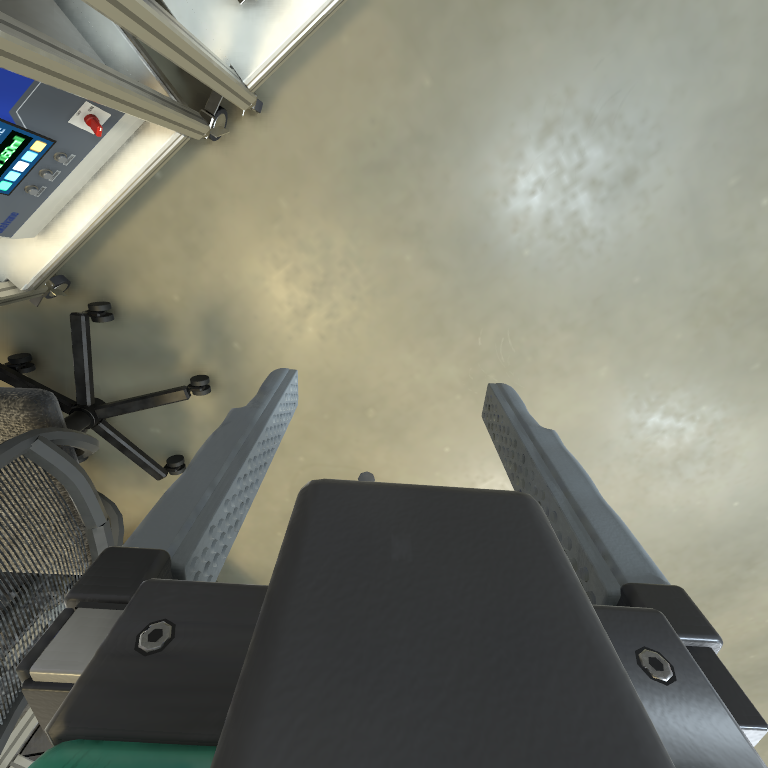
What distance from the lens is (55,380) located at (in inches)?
47.79

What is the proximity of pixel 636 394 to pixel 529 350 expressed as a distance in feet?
1.254

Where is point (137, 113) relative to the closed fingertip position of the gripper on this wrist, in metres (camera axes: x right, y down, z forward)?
(-0.407, -0.447, 0.464)

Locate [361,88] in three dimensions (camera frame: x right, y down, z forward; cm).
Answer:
(-5.2, -68.5, 89.5)

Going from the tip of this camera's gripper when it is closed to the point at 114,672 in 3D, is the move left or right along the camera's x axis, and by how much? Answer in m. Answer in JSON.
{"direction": "left", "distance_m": 0.036}

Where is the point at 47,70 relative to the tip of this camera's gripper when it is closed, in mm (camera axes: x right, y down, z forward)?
(-401, -375, 288)

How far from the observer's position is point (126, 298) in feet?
3.623

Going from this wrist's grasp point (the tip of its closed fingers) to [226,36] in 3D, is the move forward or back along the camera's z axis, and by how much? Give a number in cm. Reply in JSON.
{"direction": "forward", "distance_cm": 54.5}

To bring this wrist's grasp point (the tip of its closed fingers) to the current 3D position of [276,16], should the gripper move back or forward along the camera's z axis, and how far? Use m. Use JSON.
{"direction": "forward", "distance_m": 0.533}

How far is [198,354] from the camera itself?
1171 mm

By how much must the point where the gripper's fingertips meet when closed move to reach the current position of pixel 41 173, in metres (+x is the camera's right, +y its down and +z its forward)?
(-0.626, -0.387, 0.534)

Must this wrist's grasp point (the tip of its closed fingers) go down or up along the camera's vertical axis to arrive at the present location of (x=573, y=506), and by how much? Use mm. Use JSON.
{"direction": "down", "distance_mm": 26}

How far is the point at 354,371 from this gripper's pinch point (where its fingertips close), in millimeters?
1024

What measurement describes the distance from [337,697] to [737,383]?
5.214 ft

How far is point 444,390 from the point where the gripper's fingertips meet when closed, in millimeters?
1057

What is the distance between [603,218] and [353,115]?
0.680 metres

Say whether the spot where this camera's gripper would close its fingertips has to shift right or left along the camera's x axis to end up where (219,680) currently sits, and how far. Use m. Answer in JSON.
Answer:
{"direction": "left", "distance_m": 0.023}

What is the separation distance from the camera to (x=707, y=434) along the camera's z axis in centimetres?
126.1

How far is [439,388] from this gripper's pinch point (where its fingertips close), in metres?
1.052

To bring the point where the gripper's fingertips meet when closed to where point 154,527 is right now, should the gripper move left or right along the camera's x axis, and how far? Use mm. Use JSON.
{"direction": "left", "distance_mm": 51}
